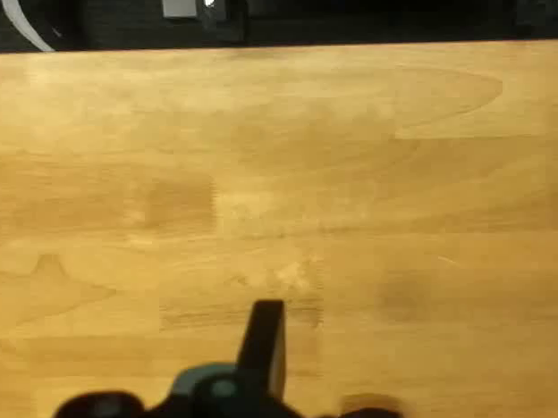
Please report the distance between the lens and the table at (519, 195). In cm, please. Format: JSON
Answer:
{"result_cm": 50.8}
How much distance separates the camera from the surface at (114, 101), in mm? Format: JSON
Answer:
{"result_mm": 518}
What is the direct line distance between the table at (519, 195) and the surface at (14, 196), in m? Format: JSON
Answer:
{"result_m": 0.397}
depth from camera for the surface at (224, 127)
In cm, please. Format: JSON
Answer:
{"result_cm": 51.5}
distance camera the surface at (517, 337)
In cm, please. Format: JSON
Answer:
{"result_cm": 52.7}
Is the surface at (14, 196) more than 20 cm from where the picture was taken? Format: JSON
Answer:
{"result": true}
